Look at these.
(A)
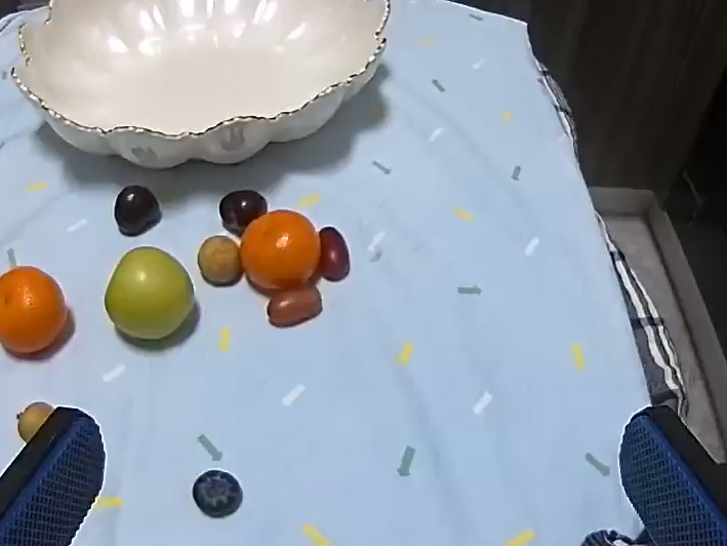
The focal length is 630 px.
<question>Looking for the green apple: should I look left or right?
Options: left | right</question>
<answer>left</answer>
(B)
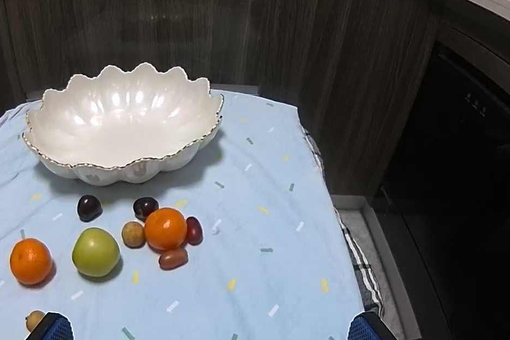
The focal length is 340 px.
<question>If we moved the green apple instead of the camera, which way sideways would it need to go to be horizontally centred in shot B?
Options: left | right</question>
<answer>right</answer>
